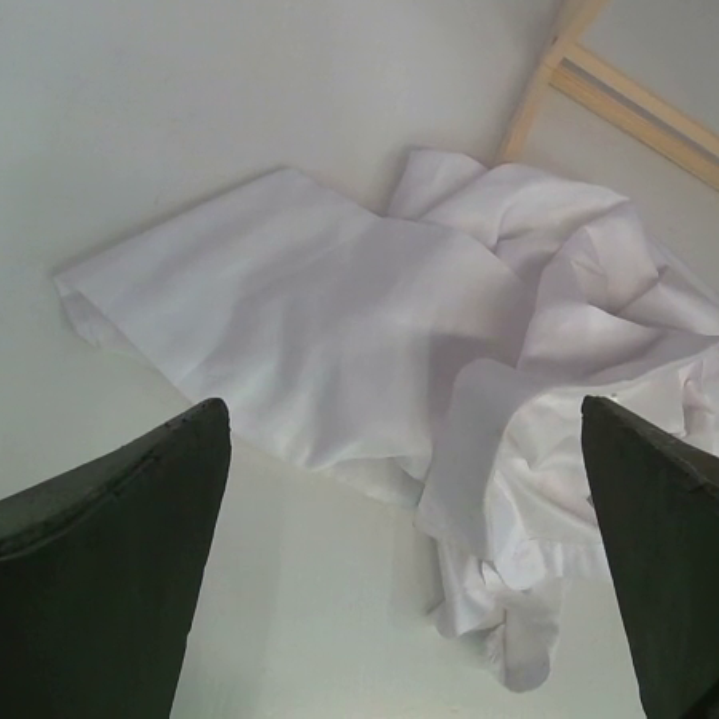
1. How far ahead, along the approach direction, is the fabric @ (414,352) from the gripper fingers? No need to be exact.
About 14 centimeters.
